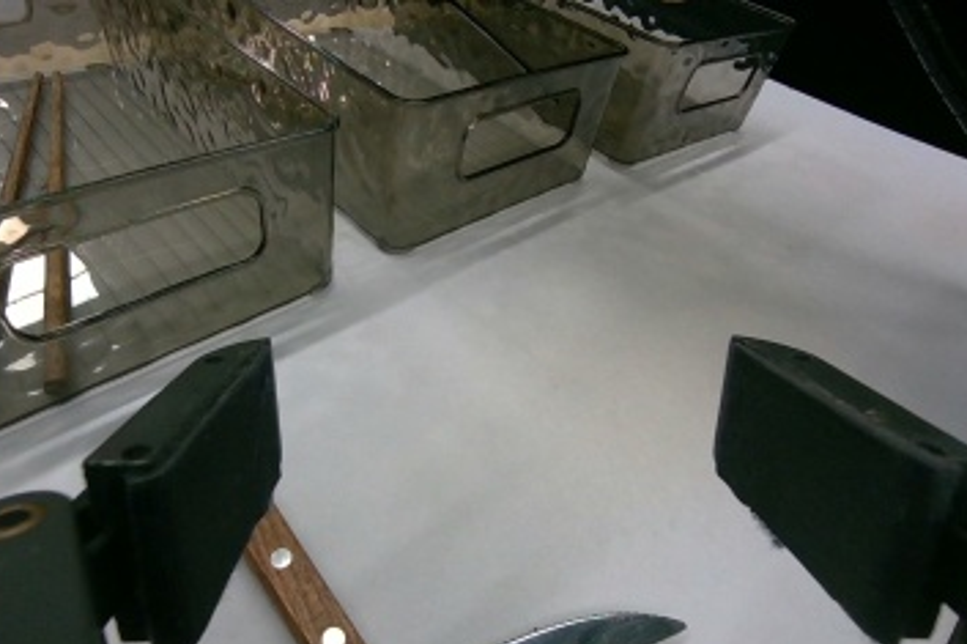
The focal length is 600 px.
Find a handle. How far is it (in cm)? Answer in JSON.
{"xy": [299, 593], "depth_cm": 16.1}
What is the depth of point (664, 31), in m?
0.47
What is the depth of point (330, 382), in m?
0.23
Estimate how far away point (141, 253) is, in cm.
25.7
